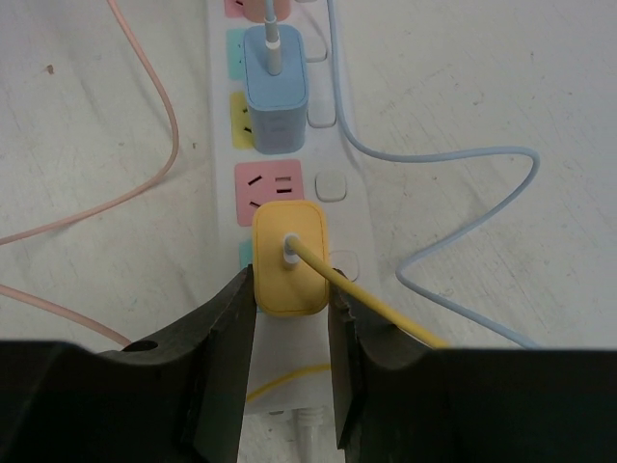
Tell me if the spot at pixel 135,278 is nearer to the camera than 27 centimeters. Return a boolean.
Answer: True
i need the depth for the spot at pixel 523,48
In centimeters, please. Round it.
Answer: 25 centimeters.
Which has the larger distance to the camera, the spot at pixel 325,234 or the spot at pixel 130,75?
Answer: The spot at pixel 130,75.
